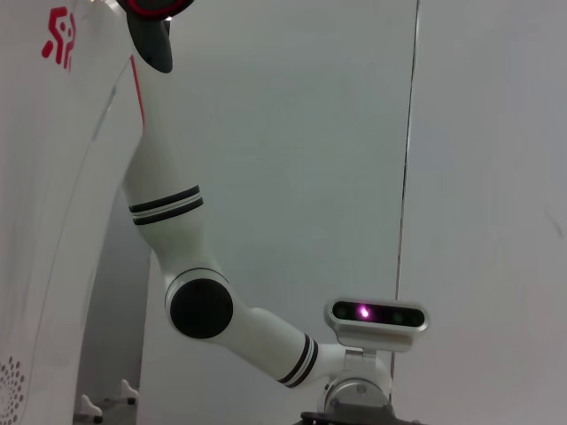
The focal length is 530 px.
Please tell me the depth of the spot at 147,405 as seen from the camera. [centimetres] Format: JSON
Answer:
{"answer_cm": 86.8}
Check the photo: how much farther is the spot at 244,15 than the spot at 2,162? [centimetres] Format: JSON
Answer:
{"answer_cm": 63.5}
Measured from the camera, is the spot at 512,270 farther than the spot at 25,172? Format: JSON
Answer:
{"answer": true}
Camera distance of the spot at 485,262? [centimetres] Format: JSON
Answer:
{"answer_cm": 81.9}
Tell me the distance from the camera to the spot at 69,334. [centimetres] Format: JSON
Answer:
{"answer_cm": 33.4}
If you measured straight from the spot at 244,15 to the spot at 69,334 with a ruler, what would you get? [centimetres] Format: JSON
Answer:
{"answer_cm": 66.7}
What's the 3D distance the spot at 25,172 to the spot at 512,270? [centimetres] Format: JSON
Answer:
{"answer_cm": 73.2}
